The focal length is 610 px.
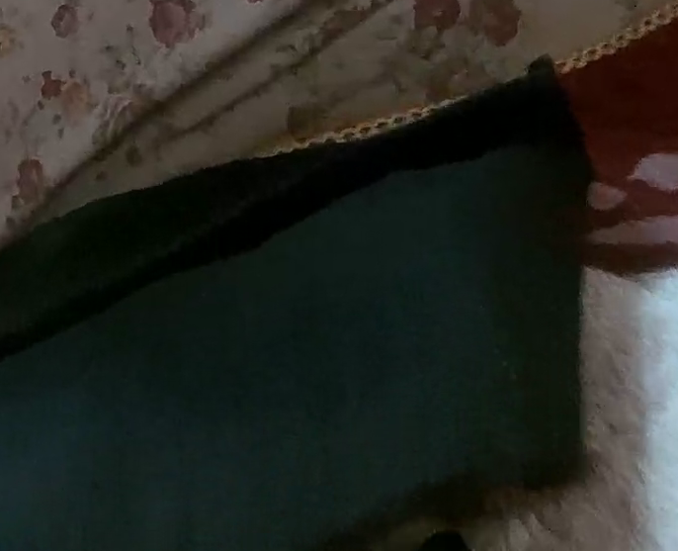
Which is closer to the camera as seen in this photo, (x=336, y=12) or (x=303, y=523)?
(x=303, y=523)

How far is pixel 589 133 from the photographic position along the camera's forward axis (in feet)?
0.74

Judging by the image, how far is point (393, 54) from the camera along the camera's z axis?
25.9cm

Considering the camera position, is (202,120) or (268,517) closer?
(268,517)

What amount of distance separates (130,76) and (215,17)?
51 millimetres

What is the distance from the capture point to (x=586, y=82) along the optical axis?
0.795 feet

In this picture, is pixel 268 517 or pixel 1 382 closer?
pixel 268 517

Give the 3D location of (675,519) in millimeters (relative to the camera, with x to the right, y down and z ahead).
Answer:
(70, 43, 100)

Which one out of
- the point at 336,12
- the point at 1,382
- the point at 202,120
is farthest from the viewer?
the point at 202,120

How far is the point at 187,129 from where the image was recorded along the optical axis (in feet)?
0.92

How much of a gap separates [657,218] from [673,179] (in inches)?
1.02

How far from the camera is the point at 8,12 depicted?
0.28m

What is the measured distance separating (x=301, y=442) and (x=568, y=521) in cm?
5.9

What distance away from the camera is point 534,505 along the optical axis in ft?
0.37

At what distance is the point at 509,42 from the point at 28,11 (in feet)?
0.79

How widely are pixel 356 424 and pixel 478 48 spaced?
0.647 ft

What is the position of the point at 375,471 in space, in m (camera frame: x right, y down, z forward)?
(0.008, 0.037, 0.111)

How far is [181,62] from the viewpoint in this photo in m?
0.26

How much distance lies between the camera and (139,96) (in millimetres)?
271

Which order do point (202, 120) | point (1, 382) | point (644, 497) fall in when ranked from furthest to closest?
point (202, 120), point (1, 382), point (644, 497)

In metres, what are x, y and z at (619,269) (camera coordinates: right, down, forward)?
(0.081, -0.004, 0.161)

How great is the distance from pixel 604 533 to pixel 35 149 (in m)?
0.31

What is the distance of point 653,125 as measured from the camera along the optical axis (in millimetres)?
214
